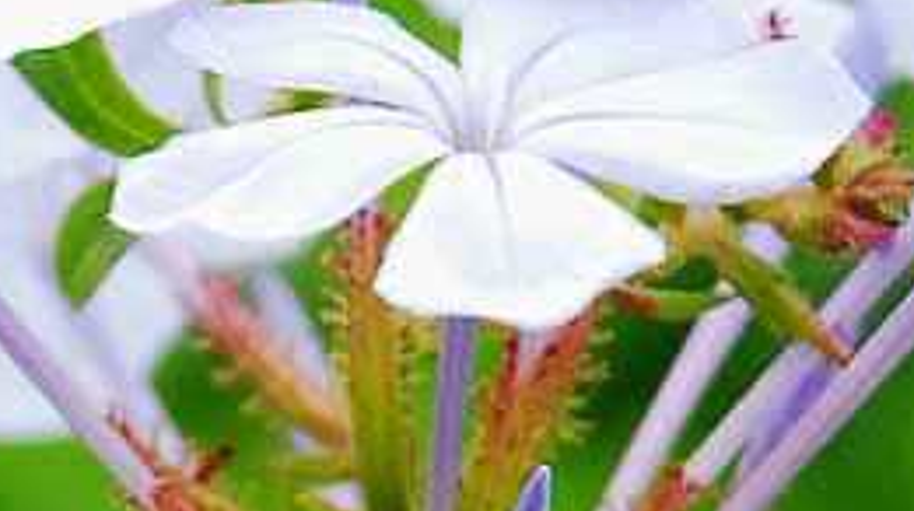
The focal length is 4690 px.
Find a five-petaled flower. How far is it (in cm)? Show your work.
Position in the image: (499, 134)
Opposite edges: (127, 169), (863, 113)
Span in pixels = √((863 - 127)² + (169 - 113)²) = 738 px
Actual span ≈ 2.3 cm
Distance = focal length × actual span / span in pixels = 4690 × 2.3 / 738 = 14.6 cm
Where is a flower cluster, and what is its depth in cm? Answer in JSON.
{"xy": [432, 330], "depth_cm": 16.9}
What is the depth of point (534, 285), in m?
0.139
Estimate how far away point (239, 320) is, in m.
0.175
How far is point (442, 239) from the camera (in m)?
0.141
